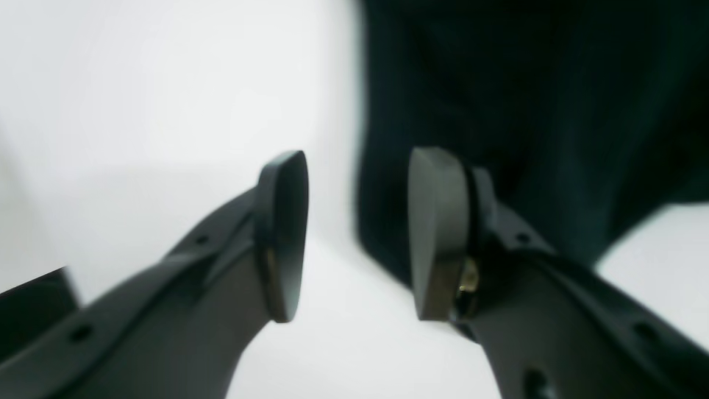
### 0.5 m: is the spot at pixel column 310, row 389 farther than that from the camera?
no

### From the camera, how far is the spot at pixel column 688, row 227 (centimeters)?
16.6 cm

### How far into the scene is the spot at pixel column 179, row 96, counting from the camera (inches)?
9.6 in

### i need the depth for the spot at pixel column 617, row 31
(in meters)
0.152 m

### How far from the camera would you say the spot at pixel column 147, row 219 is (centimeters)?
27.8 cm

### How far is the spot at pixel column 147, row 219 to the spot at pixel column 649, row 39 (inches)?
11.6 in

